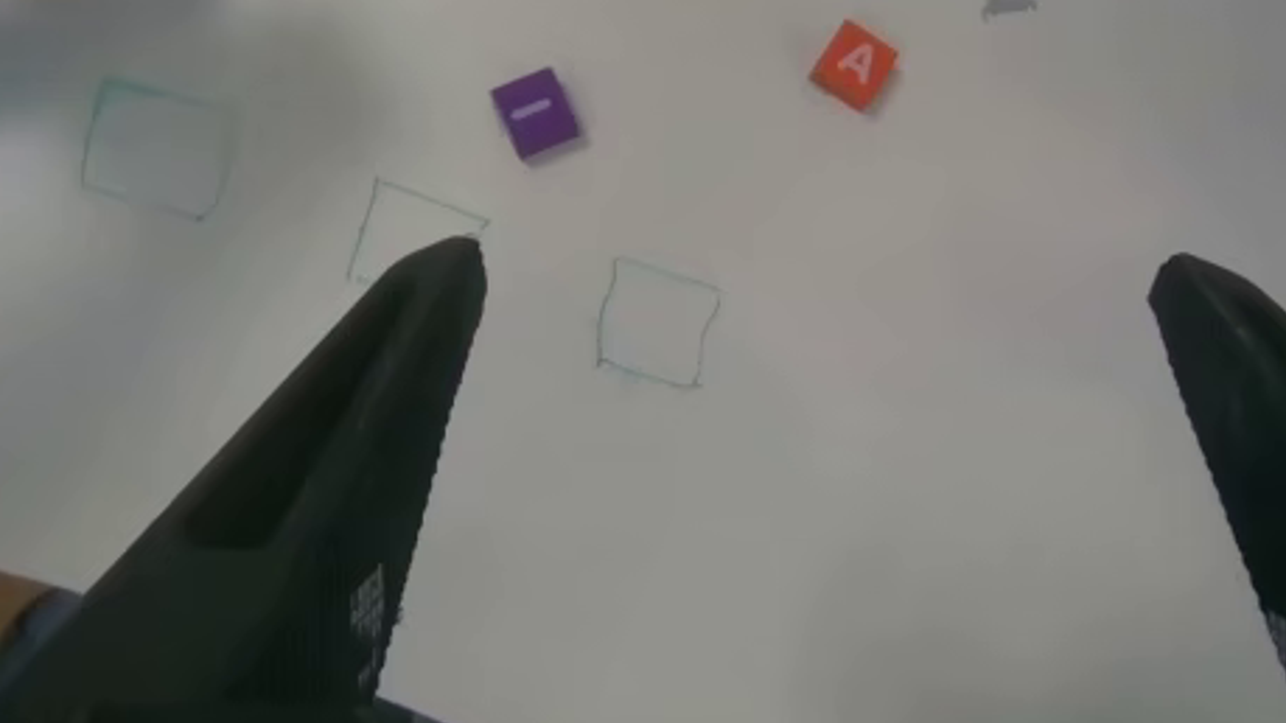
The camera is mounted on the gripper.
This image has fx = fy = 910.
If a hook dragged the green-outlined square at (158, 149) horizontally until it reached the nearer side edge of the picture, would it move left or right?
Left

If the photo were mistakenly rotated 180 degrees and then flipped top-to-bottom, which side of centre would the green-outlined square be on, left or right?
Right

